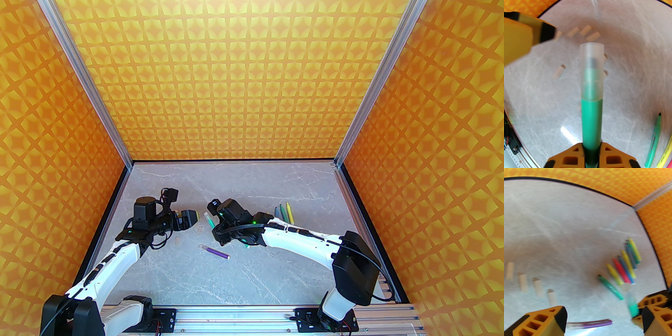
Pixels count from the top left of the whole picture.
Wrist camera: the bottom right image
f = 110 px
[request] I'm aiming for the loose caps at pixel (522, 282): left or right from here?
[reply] left
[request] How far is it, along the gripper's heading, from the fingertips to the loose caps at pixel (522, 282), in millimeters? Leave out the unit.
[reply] 77
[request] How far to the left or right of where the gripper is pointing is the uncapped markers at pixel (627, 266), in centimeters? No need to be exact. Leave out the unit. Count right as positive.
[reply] 11
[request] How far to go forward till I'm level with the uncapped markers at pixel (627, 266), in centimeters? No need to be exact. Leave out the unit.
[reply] 29
